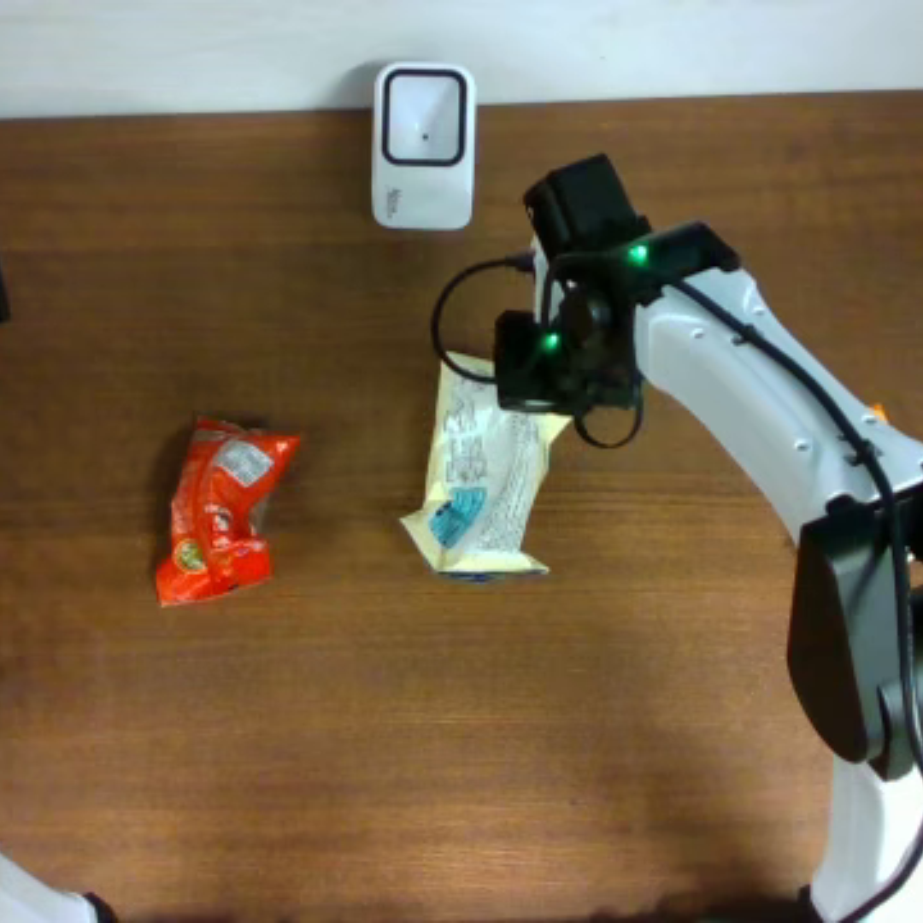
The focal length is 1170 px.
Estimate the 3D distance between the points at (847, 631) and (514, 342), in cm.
37.4
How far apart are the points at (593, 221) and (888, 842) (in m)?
0.380
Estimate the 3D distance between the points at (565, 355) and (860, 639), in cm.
32.5
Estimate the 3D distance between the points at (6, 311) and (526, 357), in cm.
34.0
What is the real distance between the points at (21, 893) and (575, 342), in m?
0.450
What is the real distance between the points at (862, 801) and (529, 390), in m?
0.343
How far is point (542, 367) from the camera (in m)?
0.801
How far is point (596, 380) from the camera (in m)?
0.774
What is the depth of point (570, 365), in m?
0.769
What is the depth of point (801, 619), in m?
0.530
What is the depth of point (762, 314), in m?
0.600
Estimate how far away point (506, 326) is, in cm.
81.1
